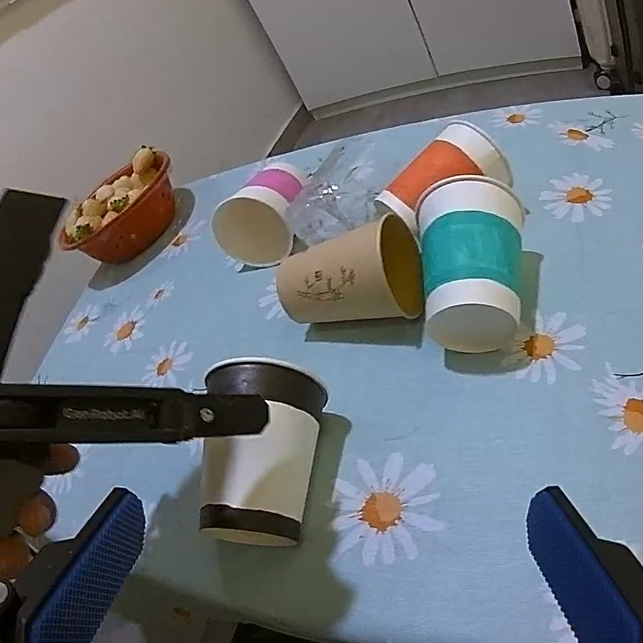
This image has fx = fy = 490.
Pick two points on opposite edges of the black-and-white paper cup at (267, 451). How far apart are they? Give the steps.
Actual span ~ 6.1 cm
Endpoints: (203, 449), (315, 454)
Span in pixels = sqrt((315 - 203)**2 + (454 - 449)**2) = 112 px
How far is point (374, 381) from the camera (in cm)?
31.1
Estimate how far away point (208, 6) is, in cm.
117.9
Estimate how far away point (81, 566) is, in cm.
8.0
